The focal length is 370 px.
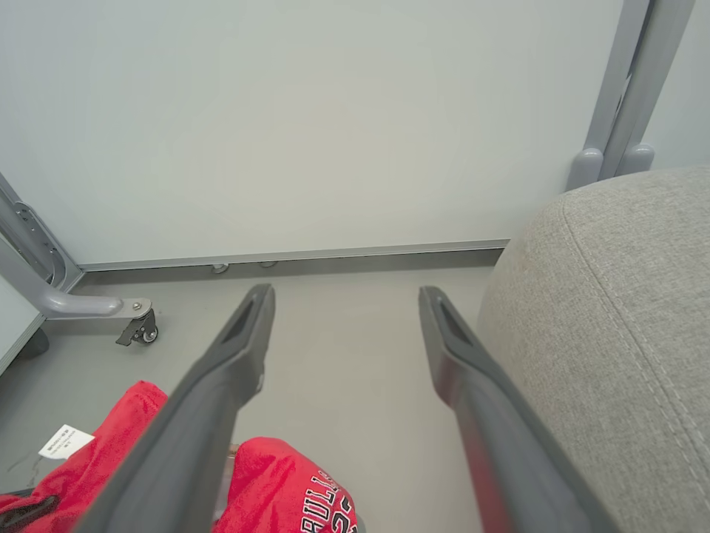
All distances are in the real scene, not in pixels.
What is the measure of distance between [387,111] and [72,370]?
70.8 centimetres

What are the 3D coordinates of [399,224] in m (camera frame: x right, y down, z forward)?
(0.077, -0.072, 0.634)

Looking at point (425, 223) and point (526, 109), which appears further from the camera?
point (425, 223)

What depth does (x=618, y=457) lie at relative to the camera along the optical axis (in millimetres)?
180

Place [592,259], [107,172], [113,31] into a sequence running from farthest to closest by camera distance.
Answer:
[107,172]
[113,31]
[592,259]

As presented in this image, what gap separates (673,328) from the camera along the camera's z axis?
0.19 meters

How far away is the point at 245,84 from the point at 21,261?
49.1cm

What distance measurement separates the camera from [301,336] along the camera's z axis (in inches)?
24.90

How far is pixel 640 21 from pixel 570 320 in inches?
16.92

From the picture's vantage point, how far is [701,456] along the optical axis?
6.09 inches

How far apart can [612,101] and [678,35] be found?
9.3 centimetres

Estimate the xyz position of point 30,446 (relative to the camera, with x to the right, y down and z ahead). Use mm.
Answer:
(-513, 285, 528)

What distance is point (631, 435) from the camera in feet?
0.59

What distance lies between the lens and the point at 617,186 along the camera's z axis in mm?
289

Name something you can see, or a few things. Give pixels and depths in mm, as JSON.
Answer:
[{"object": "pale wall panel", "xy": [305, 125], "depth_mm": 523}, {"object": "clothing", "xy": [282, 480], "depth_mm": 308}, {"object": "seat", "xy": [658, 333], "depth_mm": 194}]

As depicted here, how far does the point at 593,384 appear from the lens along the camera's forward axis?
206mm

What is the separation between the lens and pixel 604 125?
1.685ft

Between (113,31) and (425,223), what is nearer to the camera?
(113,31)
